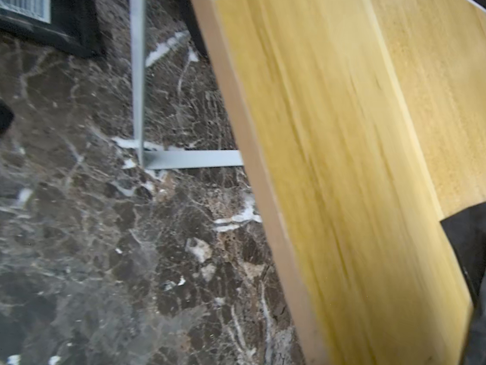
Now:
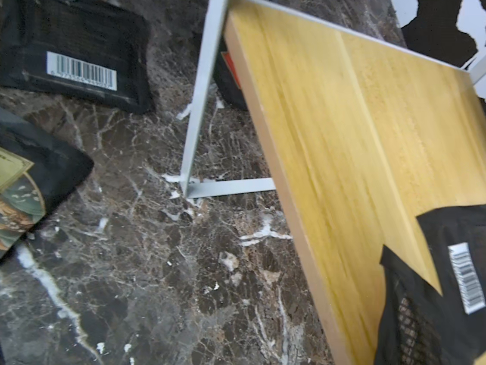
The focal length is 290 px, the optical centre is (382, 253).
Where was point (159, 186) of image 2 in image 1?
[107, 151]
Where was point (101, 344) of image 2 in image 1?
[14, 358]
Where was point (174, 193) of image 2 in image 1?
[129, 162]
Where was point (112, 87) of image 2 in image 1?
[44, 18]
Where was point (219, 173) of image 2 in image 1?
[190, 140]
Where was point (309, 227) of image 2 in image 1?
[286, 199]
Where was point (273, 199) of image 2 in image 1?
hidden
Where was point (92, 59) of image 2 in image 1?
out of view
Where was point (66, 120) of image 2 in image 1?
out of view
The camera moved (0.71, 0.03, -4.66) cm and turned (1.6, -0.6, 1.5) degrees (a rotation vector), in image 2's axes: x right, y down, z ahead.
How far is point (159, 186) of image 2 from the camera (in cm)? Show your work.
Same point in image 1: (107, 151)
Lens distortion: small, but non-square pixels can throw off triangulation
Depth ≈ 22.8 cm
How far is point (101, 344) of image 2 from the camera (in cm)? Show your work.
Same point in image 1: (14, 358)
Lens distortion: small, but non-square pixels can throw off triangulation
Depth ≈ 18.5 cm
